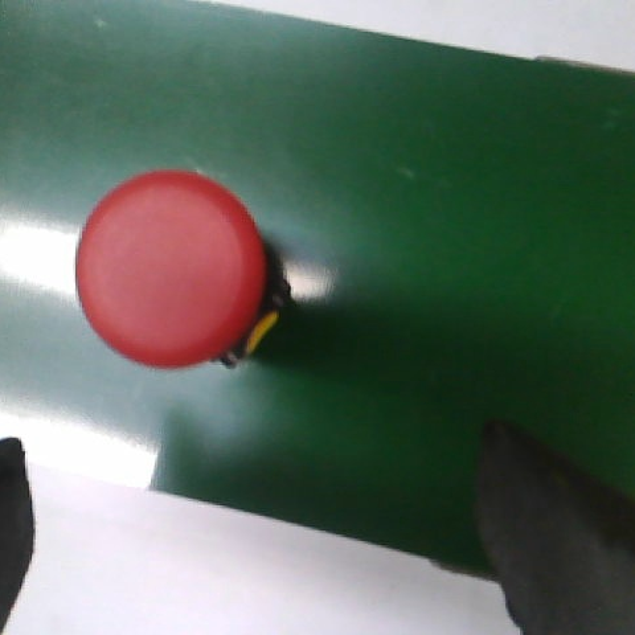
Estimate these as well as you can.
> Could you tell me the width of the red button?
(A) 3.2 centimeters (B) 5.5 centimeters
A
